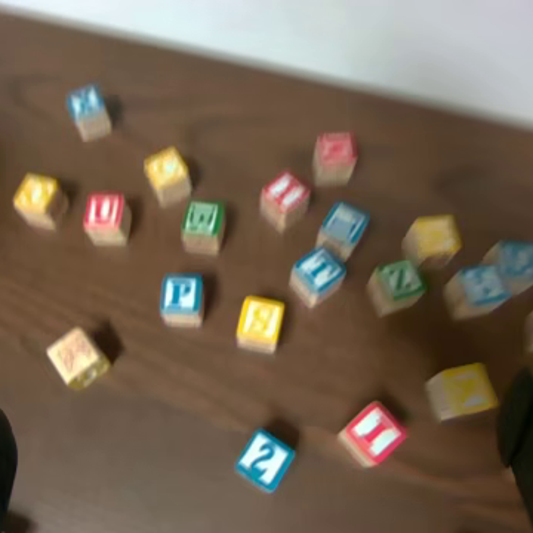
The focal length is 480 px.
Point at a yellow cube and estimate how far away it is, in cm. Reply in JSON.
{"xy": [262, 311], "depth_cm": 35.7}
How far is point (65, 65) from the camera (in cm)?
50.6
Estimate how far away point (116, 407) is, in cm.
36.1
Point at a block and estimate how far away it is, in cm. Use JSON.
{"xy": [267, 458], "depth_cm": 31.6}
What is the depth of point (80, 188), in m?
0.443
